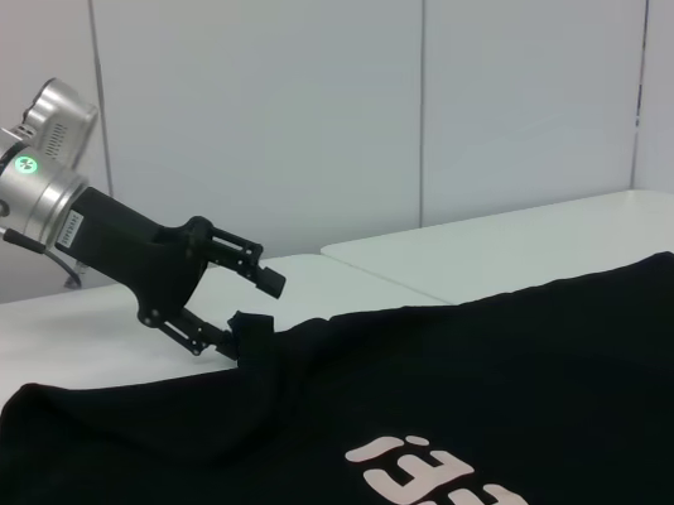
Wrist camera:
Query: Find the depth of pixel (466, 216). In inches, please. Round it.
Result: 43 inches
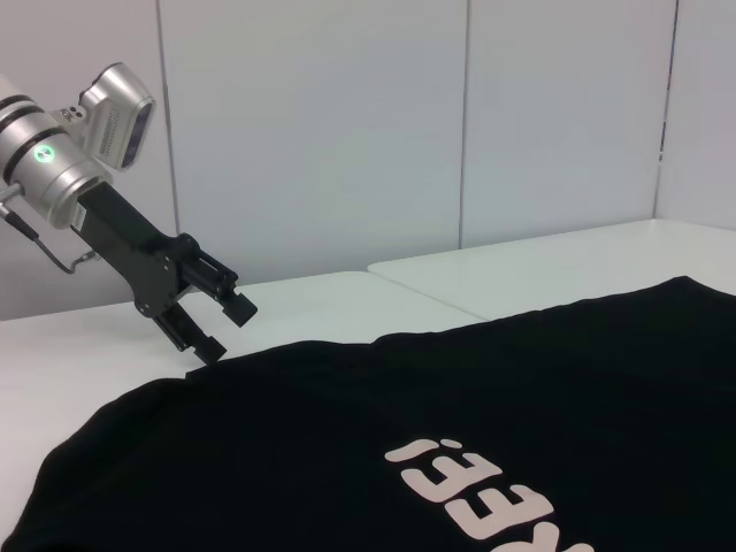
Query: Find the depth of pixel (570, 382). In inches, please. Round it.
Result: 21 inches
